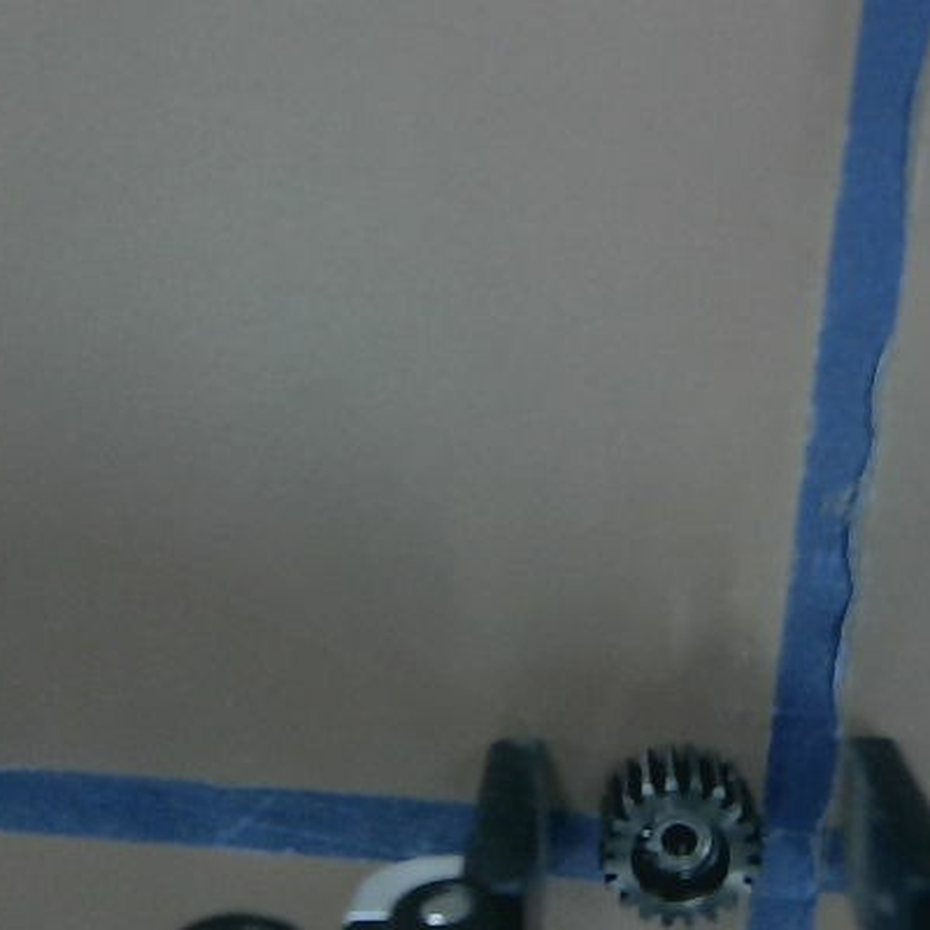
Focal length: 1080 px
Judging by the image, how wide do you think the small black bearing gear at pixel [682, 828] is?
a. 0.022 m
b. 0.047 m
a
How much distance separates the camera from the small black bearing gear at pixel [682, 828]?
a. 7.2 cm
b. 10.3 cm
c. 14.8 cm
c
